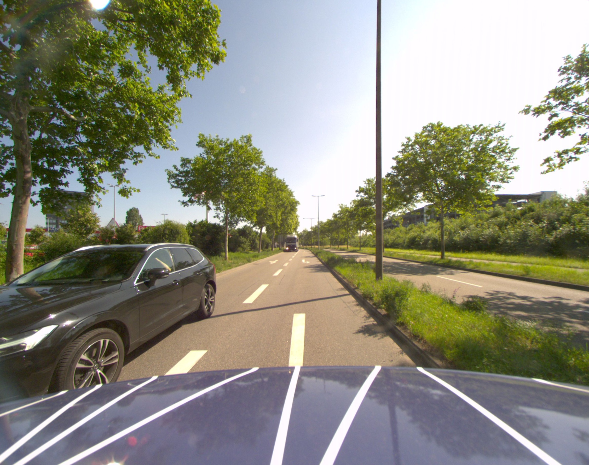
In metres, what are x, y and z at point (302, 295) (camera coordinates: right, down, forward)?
(0.28, 2.09, 7.78)

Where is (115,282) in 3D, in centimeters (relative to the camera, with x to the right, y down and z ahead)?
(-315, 89, 418)

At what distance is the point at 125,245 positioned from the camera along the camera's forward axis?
18.1m

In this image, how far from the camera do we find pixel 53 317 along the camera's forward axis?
2289 millimetres

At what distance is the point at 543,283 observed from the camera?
30.2 feet

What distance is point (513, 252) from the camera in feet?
80.8

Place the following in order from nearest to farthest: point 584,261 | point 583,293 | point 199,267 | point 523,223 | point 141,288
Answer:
point 141,288, point 199,267, point 583,293, point 584,261, point 523,223

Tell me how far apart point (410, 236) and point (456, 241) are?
16367 millimetres

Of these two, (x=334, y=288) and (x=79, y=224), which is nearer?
(x=334, y=288)

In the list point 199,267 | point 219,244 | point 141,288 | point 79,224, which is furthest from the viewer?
point 219,244

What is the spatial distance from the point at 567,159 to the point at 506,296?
643cm

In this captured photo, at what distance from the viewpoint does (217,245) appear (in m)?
33.3

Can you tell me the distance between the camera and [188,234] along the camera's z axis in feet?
93.1

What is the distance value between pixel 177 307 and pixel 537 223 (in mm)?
35517

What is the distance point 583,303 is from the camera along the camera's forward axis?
6568mm

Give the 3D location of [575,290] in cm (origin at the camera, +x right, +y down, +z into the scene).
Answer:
(983, 203, 807)

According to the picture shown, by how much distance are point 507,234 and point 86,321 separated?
113ft

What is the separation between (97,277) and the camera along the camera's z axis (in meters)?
3.96

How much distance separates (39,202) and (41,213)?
21.3 inches

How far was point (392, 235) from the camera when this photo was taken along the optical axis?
66723mm

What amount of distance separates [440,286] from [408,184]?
40.3 feet

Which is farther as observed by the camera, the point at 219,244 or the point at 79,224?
the point at 219,244
